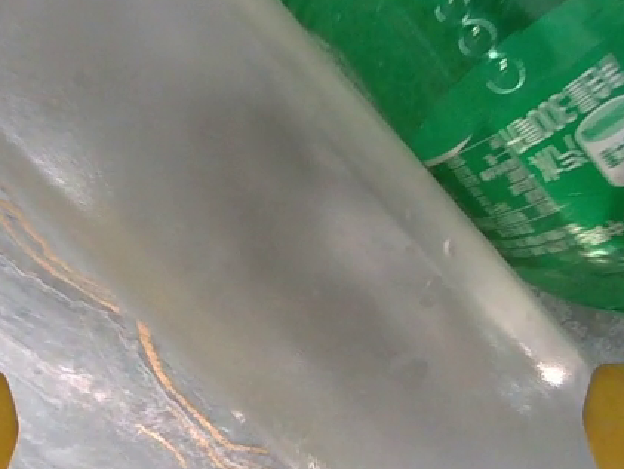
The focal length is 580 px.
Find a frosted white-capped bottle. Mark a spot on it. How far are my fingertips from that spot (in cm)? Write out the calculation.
Where the fingertips would meet: pixel (302, 396), depth ≈ 9.3 cm
Frosted white-capped bottle: pixel (147, 101), depth ≈ 9.0 cm
Forward = object depth - fingertip depth = 9.0 - 9.3 = -0.3 cm
Right of the fingertips ≈ -2.4 cm
Down from the fingertips ≈ -4.7 cm
Total distance = sqrt(forward^2 + right^2 + down^2) = sqrt((-0.3)^2 + (-2.4)^2 + (-4.7)^2) = 5.3 cm
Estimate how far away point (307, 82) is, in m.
0.092
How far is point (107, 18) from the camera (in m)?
0.089
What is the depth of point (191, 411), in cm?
15.3
